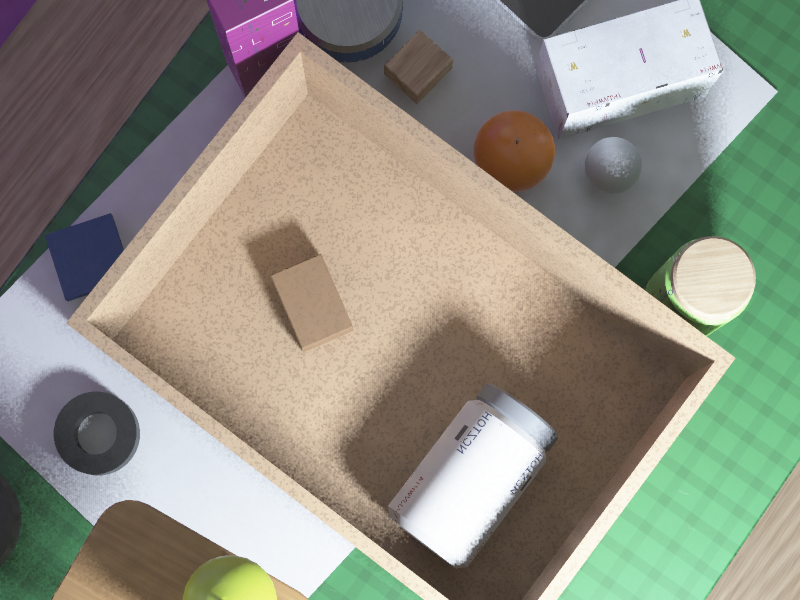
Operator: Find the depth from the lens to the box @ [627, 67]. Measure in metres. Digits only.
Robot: 1.29
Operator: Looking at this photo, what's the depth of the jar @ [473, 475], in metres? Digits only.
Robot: 1.25
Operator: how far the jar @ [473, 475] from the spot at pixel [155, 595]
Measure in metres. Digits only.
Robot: 0.24
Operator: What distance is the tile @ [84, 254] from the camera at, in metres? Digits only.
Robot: 1.33
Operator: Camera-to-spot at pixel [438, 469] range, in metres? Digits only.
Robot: 1.25
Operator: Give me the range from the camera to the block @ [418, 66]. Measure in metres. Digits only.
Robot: 1.34
